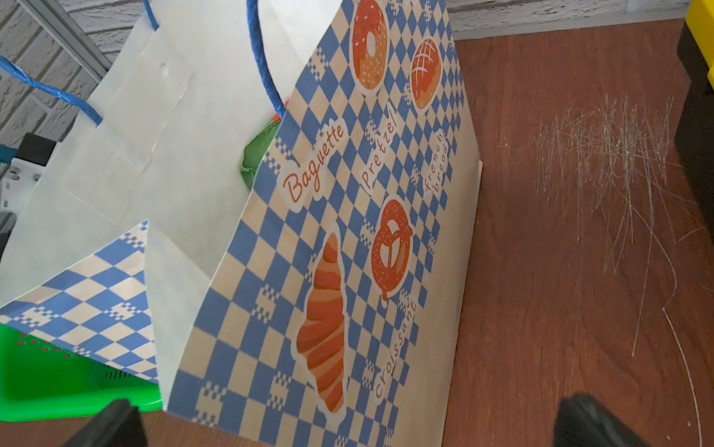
d(the surface at <359, 426>, the surface at <15, 137>) - 81.3 centimetres
d(the surface at <278, 172>, the surface at <83, 7>) - 81.8 centimetres
d(the surface at <407, 23>, the surface at <390, 446>) - 23.2 centimetres
depth reading for the surface at <407, 23> - 25.5 centimetres
